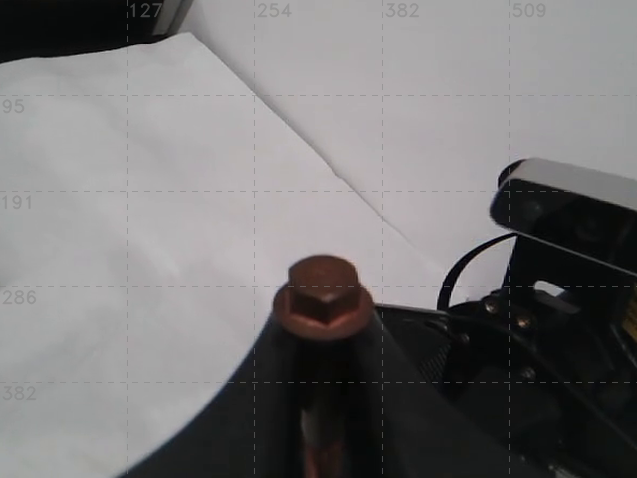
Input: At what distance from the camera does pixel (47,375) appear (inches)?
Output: 15.7 in
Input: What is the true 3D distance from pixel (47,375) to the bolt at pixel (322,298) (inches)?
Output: 14.6 in
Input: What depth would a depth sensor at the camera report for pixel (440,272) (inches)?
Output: 29.5 in
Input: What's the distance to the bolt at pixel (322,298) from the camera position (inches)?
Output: 3.9 in
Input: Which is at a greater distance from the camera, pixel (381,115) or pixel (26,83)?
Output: pixel (381,115)
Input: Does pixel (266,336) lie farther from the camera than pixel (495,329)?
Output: no
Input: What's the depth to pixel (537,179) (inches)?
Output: 9.0 in
